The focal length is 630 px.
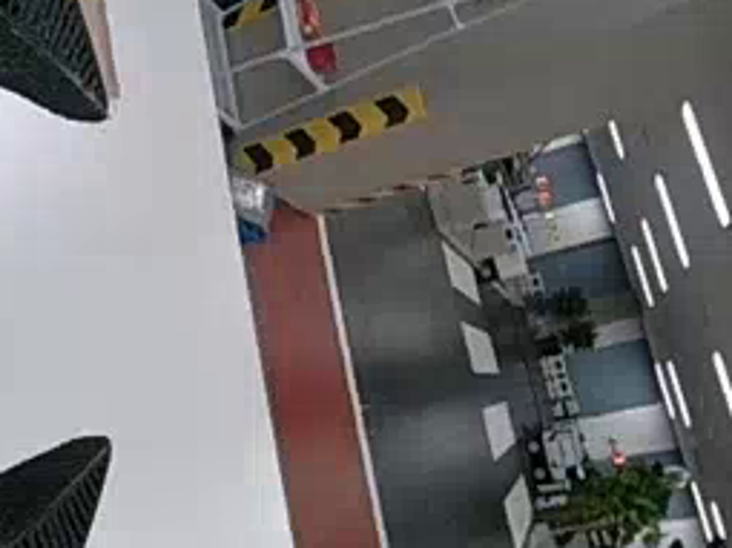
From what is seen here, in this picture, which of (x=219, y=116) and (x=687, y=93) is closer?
(x=219, y=116)

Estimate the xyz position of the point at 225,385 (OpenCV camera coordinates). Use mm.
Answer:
(-122, 97, 535)

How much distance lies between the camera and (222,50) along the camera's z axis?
254.6cm

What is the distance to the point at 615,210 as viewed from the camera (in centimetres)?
918.2

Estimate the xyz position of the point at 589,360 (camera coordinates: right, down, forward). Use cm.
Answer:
(351.0, 135.6, 983.0)

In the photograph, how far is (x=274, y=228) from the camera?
2.808m

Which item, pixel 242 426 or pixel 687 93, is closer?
pixel 242 426

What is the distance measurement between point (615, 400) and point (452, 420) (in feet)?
18.254

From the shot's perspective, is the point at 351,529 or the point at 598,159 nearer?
the point at 351,529

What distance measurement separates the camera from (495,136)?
2722 mm

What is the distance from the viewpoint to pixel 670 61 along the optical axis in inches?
93.36

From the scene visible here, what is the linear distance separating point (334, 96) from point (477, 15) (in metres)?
0.605

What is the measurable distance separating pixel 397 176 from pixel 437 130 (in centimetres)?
44.7

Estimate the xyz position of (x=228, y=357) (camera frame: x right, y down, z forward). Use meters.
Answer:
(-0.123, 0.074, 0.554)

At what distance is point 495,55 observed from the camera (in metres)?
2.219

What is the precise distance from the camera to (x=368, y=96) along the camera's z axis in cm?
237.3

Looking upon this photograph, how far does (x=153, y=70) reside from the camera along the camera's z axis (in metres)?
0.561

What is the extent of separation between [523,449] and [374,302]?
5.405 metres

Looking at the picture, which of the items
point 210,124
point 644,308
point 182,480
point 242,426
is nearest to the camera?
point 182,480

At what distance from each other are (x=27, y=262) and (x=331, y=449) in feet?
8.223

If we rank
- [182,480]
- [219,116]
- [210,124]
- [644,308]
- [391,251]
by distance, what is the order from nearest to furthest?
[182,480] < [210,124] < [219,116] < [391,251] < [644,308]

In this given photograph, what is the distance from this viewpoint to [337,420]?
2909mm

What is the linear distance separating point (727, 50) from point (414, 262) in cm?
322.1
